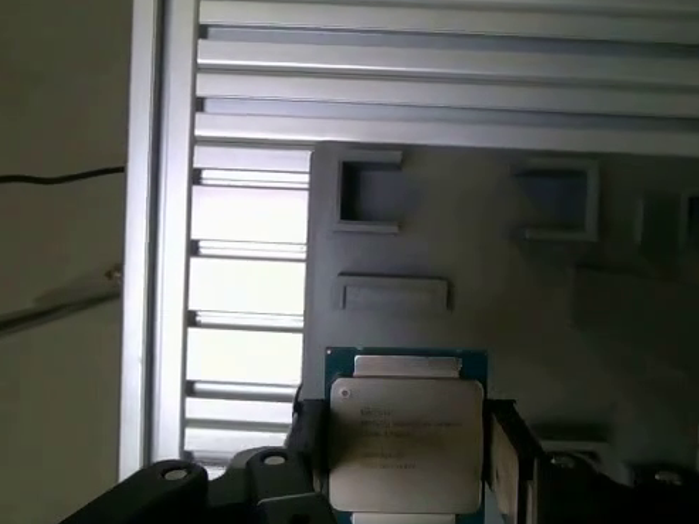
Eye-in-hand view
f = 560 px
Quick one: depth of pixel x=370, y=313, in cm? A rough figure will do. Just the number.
30
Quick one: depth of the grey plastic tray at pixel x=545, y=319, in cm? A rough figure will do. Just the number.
30
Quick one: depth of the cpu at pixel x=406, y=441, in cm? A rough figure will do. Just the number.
16
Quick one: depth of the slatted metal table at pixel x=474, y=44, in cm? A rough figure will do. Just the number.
30
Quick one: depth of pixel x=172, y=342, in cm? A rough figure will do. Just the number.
32
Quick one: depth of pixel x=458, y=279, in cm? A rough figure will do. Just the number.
30
